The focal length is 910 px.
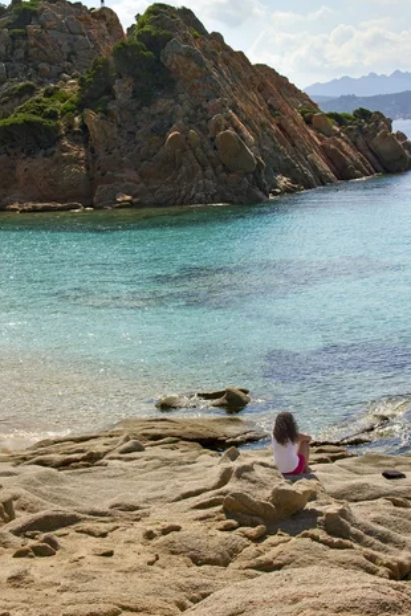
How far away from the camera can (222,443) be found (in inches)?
666

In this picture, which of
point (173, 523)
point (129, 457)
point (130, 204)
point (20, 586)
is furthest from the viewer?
point (130, 204)

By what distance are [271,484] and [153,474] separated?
9.26ft

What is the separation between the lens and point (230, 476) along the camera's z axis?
37.6ft

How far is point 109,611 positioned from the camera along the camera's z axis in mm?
7647

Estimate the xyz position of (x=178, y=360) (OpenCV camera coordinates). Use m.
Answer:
(-0.68, 1.33, 22.86)

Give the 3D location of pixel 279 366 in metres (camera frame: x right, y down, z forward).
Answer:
(1.76, 1.40, 21.94)

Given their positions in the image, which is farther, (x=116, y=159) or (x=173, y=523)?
(x=116, y=159)

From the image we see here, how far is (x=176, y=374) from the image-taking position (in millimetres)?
21773

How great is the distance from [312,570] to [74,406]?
481 inches

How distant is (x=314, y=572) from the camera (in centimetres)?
803

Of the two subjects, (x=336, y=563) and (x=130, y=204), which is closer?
(x=336, y=563)

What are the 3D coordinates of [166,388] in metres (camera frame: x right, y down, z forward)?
(-0.89, 1.83, 20.71)

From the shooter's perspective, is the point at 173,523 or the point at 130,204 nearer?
the point at 173,523

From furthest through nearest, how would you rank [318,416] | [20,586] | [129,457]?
[318,416] > [129,457] > [20,586]

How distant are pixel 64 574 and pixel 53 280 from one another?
28.3m

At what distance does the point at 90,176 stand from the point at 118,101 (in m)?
7.56

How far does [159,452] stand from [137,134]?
5623 centimetres

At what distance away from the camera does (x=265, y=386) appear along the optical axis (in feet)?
67.4

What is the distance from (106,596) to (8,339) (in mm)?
18616

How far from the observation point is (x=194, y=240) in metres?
46.8

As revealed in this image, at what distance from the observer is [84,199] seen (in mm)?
66662

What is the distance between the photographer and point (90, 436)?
16669 mm
